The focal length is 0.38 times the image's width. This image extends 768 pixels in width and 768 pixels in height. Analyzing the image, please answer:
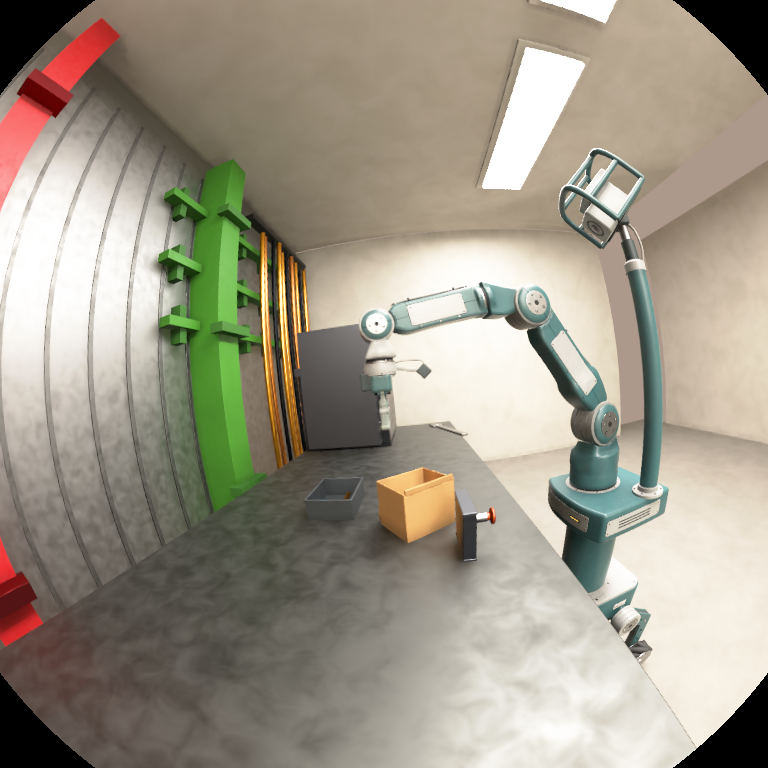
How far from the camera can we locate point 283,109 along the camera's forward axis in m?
1.26

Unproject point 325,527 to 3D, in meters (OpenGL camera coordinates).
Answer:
(-0.149, -0.367, -0.668)

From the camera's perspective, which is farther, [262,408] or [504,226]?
[504,226]

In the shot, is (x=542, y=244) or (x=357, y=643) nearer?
(x=357, y=643)

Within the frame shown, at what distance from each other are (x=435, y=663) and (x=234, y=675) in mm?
262

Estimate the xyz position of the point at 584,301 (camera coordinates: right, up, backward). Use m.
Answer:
(2.839, 1.168, -3.307)

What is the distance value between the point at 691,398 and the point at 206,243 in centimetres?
597.4

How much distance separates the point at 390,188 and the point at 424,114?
1027 mm

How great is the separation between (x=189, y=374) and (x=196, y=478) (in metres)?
0.67

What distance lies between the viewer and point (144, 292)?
1.18 metres

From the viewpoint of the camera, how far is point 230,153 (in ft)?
5.08

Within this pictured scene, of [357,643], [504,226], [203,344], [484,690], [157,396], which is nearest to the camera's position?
[484,690]

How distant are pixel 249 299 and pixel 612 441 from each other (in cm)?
264.6

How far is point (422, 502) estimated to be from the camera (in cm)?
58.3

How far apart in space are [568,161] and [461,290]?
280.6 centimetres

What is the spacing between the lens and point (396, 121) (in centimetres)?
153.7

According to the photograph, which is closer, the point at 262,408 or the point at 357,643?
the point at 357,643

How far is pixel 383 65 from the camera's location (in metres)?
0.99

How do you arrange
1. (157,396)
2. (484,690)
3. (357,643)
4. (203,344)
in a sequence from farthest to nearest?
1. (203,344)
2. (157,396)
3. (357,643)
4. (484,690)

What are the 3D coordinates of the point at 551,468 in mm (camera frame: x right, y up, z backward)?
(1882, -950, -2788)

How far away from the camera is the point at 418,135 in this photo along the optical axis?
170.4 centimetres

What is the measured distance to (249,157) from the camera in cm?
166.5

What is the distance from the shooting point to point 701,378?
7.606 feet
